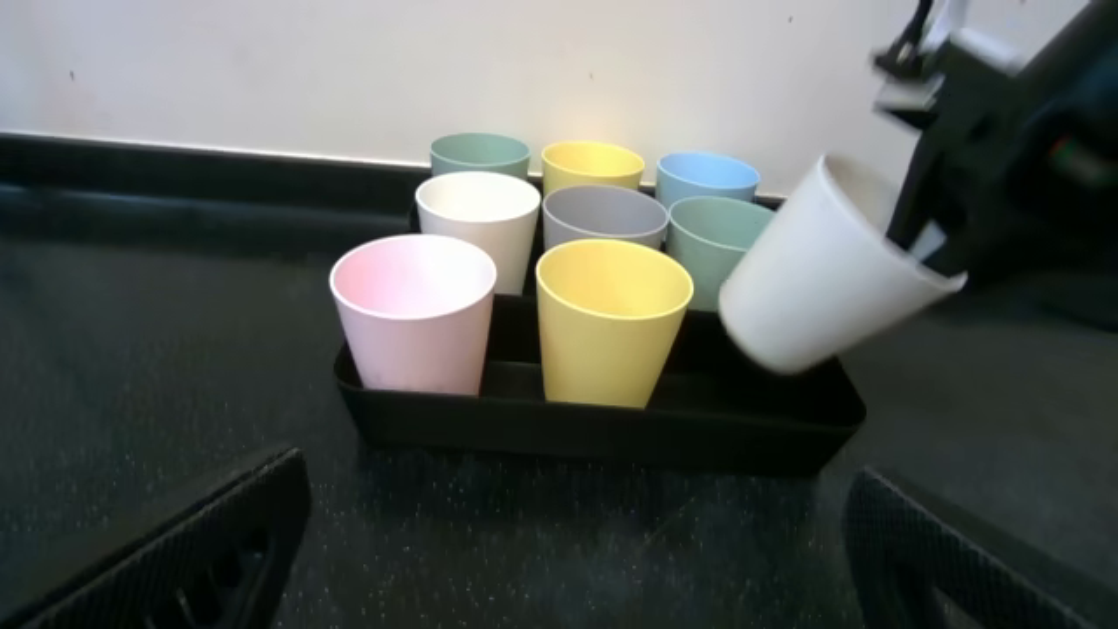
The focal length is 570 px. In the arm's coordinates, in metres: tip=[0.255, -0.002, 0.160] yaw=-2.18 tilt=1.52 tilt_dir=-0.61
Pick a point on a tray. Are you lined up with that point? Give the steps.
Tray: at (717, 430)
Where the gripper would land if it went straight down: below the picture
Offset right in the picture ≈ 0.081 m
Offset up in the picture ≈ 0.150 m
Picture right, in the arm's axes = (cos(yaw), sin(yaw)) = (cos(-2.18), sin(-2.18)) = (-0.572, -0.820)
Picture up, in the arm's axes = (-sin(yaw), cos(yaw)) = (0.820, -0.572)
Move = offset right × picture right + offset up × picture up = 0.081 × (-0.572, -0.820) + 0.150 × (0.820, -0.572) = (0.077, -0.152) m
New position = tip + move = (0.255, -0.002) + (0.077, -0.152) = (0.332, -0.154) m
Length of the move = √(0.077² + (-0.152)²) = 0.170 m
Lined up (within 0.02 m)? 0.170 ≥ 0.02, so no
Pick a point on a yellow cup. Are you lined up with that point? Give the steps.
Yellow cup: at (615, 287)
Where the gripper would land if it went straight down: below the picture
Offset right in the picture ≈ 0.029 m
Offset up in the picture ≈ 0.218 m
Picture right, in the arm's axes = (cos(yaw), sin(yaw)) = (cos(-2.18), sin(-2.18)) = (-0.572, -0.820)
Picture up, in the arm's axes = (-sin(yaw), cos(yaw)) = (0.820, -0.572)
Move = offset right × picture right + offset up × picture up = 0.029 × (-0.572, -0.820) + 0.218 × (0.820, -0.572) = (0.162, -0.148) m
New position = tip + move = (0.255, -0.002) + (0.162, -0.148) = (0.417, -0.150) m
Length of the move = √(0.162² + (-0.148)²) = 0.219 m
Lined up (within 0.02 m)? 0.219 ≥ 0.02, so no
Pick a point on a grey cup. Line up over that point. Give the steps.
Grey cup: at (615, 212)
Where the gripper would land if it went straight down: below the picture
Offset right in the picture ≈ 0.029 m
Offset up in the picture ≈ 0.299 m
Picture right, in the arm's axes = (cos(yaw), sin(yaw)) = (cos(-2.18), sin(-2.18)) = (-0.572, -0.820)
Picture up, in the arm's axes = (-sin(yaw), cos(yaw)) = (0.820, -0.572)
Move = offset right × picture right + offset up × picture up = 0.029 × (-0.572, -0.820) + 0.299 × (0.820, -0.572) = (0.229, -0.195) m
New position = tip + move = (0.255, -0.002) + (0.229, -0.195) = (0.484, -0.197) m
Length of the move = √(0.229² + (-0.195)²) = 0.301 m
Lined up before the move (within 0.02 m)? 0.301 ≥ 0.02, so no
